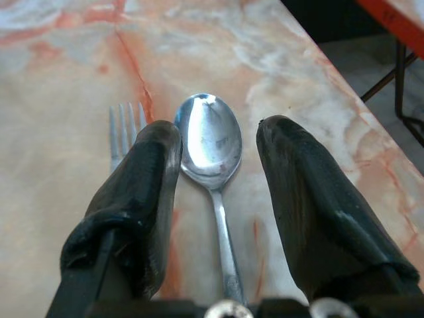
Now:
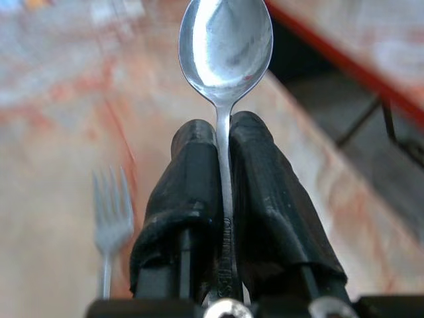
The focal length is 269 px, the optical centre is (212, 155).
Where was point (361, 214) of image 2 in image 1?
[389, 169]
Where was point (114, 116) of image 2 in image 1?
[128, 50]
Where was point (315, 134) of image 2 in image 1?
[343, 86]
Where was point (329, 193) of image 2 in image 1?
[357, 147]
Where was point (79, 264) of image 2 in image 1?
hidden
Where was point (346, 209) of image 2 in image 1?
[374, 163]
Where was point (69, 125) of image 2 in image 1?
[77, 56]
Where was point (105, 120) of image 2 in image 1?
[117, 54]
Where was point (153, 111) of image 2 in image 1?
[170, 49]
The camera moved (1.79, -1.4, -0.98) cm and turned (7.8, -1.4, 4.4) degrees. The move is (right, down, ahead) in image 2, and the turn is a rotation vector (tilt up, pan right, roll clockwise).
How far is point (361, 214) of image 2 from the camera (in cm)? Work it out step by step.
Same point in image 1: (389, 169)
Lens distortion: small
Corrected for the turn = (389, 169) rotated by (-7.8, 1.4, -4.4) degrees = (403, 192)
Shift in x = 403 - 361 = 42 px
Pixels from centre = 403 - 212 = 191 px
Depth = (focal length * move right - pixels from centre * move ahead) / shift = (269 * 1.79 - 191 * (-0.98)) / 42 = (481.51 - (-187.18)) / 42 = 668.69 / 42 = 15.9 cm
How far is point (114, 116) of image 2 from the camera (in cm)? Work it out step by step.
Same point in image 1: (128, 50)
Lens distortion: small
Corrected for the turn = (128, 50) rotated by (-7.8, 1.4, -4.4) degrees = (132, 97)
Shift in y = 97 - 116 = -19 px
Pixels from centre = 97 - 155 = -58 px
Depth = (focal length * move down - pixels from centre * move ahead) / shift = (269 * (-1.4) - (-58) * (-0.98)) / (-19) = (-376.6 - 56.84) / (-19) = -433.44 / (-19) = 22.8 cm
